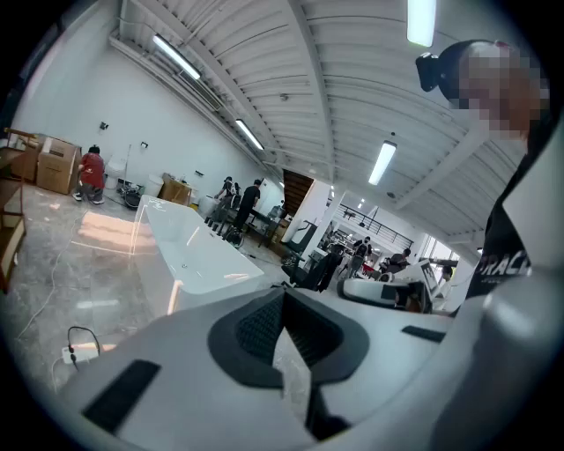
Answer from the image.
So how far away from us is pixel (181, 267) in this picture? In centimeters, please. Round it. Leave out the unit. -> 113
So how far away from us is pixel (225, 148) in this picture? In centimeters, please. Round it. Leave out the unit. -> 373
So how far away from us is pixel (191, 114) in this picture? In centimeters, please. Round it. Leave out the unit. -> 239
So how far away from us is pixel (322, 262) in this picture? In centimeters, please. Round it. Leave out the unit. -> 154
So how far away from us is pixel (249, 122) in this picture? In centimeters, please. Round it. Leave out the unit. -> 286
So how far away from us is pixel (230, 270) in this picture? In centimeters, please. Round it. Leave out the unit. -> 114
